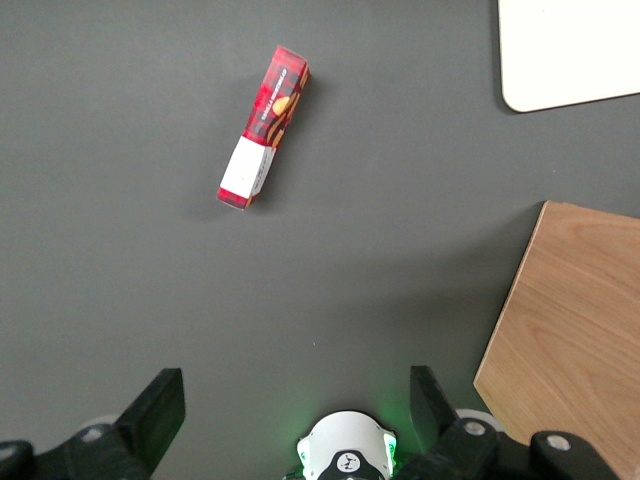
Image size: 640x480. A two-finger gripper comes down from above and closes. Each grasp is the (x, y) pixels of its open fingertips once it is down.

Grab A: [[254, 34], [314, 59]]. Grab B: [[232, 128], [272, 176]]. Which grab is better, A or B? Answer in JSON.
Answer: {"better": "B", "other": "off_balance"}

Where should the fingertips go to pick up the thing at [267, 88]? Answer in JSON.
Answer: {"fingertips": [[232, 134], [279, 150]]}

